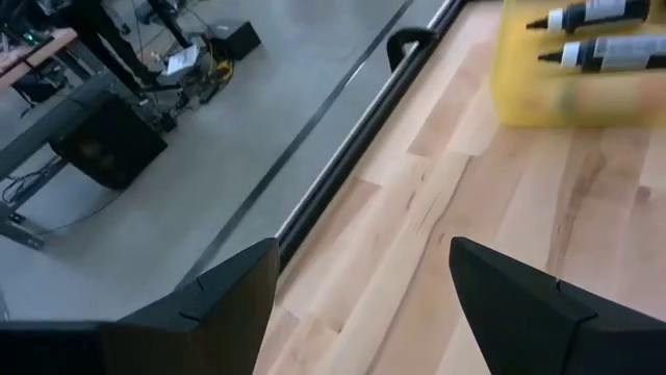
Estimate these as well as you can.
What is the distance between the camera and point (x=28, y=319), in meters? No need to be exact. Digits only. -> 2.0
Could you estimate how far point (x=453, y=45) is from the camera, in meters? No need to be exact. Digits only. -> 0.5
What's the length of the vector from point (x=441, y=297) to point (x=112, y=123), in meters? No need to be exact. Digits only. -> 2.7
I need to know: is point (x=520, y=50) nearer the camera than point (x=296, y=36) is? Answer yes or no. -> yes
Kindly provide the distance between point (x=296, y=36) and point (x=339, y=45). (Unit: meters) No need to be exact. Digits only. -> 0.6
Measure how far point (x=28, y=319) and point (x=453, y=45) are from each other. (Unit: meters) No need to be exact. Digits only. -> 2.7
Point (x=112, y=123) — depth, in meters? No need to be exact. Digits only. -> 2.3
